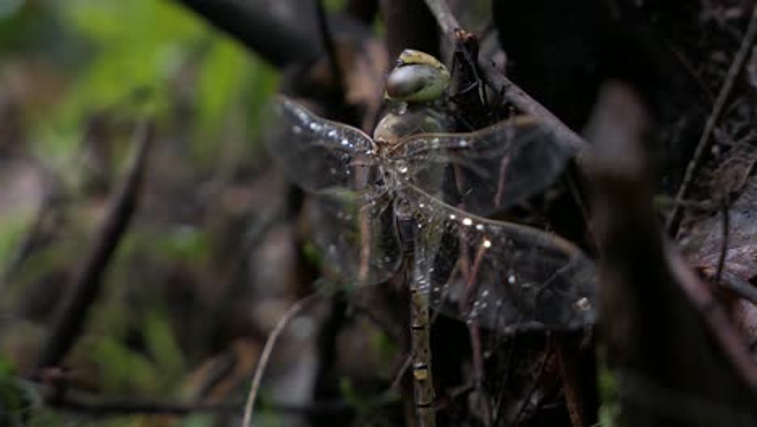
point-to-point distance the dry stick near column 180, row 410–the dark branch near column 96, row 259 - 57 mm
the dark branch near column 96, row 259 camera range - 422 mm
